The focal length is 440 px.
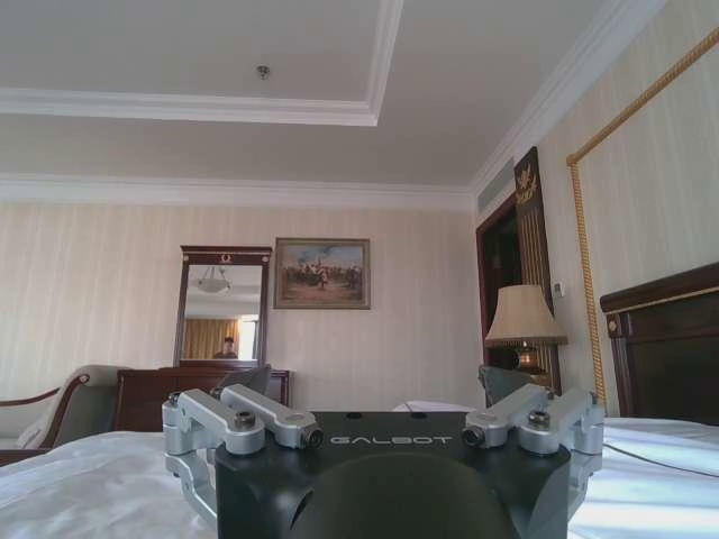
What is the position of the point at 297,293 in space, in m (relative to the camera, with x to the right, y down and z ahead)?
(-0.467, 0.175, 3.624)

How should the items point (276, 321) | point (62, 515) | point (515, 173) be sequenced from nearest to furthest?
point (62, 515) → point (515, 173) → point (276, 321)

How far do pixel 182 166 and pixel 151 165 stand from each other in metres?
0.245

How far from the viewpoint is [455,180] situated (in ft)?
12.347

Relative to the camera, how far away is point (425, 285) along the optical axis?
12.201ft

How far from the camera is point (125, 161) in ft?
11.183

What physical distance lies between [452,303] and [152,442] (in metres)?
2.768

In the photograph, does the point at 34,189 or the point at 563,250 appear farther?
the point at 34,189

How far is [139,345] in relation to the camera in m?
3.447

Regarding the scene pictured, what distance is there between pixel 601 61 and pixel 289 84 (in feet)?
5.652

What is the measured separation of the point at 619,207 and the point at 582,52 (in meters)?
0.873

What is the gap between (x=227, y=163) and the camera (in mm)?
3456

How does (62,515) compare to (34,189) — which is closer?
(62,515)

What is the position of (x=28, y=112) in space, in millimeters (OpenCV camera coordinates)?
(-2080, -1022, 2792)

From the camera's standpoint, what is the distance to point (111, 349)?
3.422m

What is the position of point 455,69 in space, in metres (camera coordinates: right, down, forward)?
(0.564, -1.132, 2.434)

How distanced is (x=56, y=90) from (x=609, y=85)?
3176 mm

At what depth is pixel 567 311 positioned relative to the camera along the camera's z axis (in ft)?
7.744

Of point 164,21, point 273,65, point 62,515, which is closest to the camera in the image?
point 62,515

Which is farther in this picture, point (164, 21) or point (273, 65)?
point (273, 65)

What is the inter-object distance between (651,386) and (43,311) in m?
4.016

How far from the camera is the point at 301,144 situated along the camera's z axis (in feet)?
10.485

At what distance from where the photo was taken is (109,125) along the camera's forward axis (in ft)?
9.646
